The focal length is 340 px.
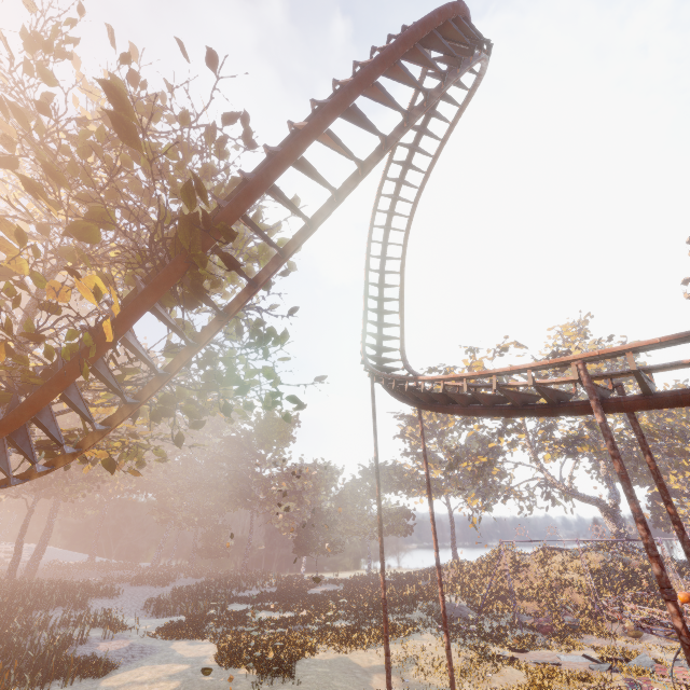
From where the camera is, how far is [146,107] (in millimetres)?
10266

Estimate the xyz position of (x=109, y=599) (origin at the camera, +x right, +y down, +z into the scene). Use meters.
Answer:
(-25.31, 27.39, 37.06)

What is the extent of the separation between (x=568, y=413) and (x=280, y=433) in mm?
58026

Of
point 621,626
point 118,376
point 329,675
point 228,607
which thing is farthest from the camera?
point 228,607

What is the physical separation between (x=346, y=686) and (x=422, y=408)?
44.3ft

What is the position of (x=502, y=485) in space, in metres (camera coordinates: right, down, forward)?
(29.90, 26.64, 65.31)

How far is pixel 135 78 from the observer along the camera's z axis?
9578mm

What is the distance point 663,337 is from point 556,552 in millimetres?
47437

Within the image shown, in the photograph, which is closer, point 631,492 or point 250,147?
point 631,492

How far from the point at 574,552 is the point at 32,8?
5411 cm

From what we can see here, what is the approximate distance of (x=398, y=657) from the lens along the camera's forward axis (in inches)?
717

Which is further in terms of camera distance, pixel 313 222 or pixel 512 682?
pixel 512 682

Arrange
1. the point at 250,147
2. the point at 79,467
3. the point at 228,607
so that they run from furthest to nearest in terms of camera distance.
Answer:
the point at 79,467 → the point at 228,607 → the point at 250,147

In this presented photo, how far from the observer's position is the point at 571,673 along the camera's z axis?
17.3m

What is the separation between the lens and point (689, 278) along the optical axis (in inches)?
1709

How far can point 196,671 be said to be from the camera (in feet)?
54.2

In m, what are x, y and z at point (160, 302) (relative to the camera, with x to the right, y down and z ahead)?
(-4.30, -0.99, 8.03)

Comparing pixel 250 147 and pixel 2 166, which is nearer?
pixel 2 166

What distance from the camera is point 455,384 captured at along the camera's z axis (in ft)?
42.0

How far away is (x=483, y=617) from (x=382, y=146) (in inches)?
1502

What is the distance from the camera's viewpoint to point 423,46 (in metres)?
9.23

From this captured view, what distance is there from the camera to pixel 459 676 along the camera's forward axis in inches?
638

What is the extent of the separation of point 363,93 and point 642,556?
5094cm
